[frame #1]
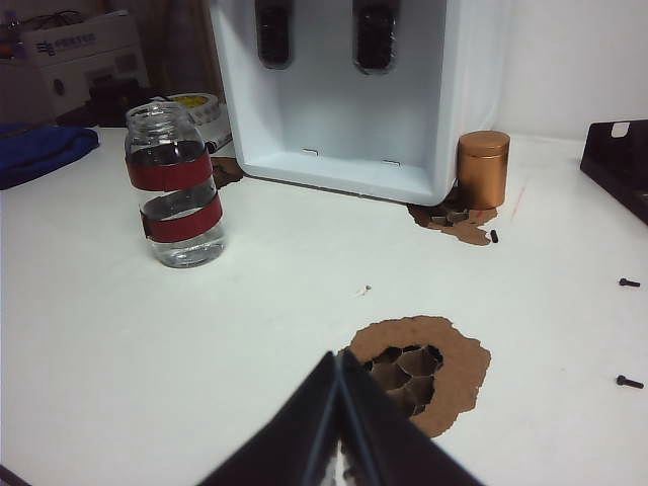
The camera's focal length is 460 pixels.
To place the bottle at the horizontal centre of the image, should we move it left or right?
Right.

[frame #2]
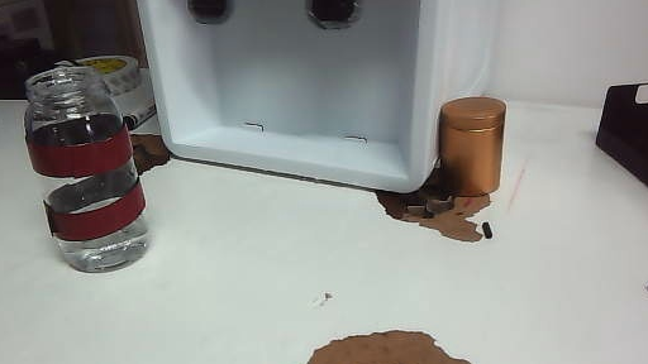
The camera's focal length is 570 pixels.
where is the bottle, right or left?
Left.

